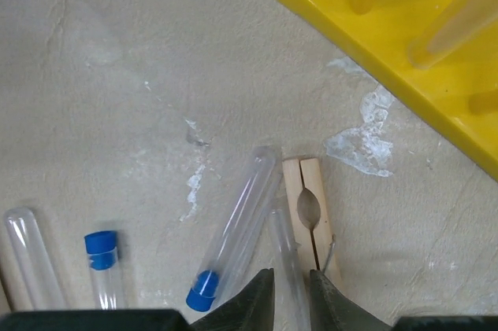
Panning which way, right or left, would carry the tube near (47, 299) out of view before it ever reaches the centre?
right

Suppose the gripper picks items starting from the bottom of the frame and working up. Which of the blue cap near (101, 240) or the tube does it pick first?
the tube

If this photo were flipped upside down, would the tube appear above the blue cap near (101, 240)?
yes

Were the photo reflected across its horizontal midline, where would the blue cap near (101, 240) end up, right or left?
left

